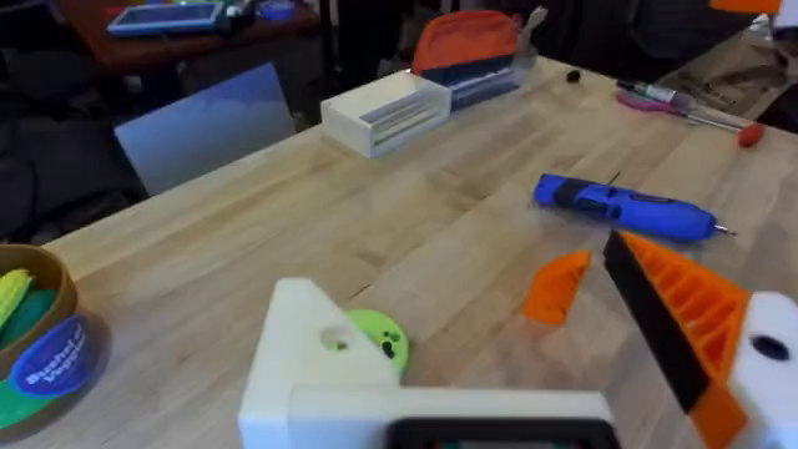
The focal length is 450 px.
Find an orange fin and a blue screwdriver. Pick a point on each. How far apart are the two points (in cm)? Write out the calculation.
Orange fin: pixel (555, 282), depth ≈ 41.6 cm
Blue screwdriver: pixel (655, 216), depth ≈ 52.6 cm
Offset across the image ≈ 16.7 cm
Depth offset = 52.6 - 41.6 = 11.0 cm
Distance = sqrt(offset across the image^2 + depth offset^2) = sqrt(16.7^2 + 11.0^2) = 20.0 cm
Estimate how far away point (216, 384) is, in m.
0.396
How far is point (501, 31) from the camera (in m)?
0.822
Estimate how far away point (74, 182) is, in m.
1.302
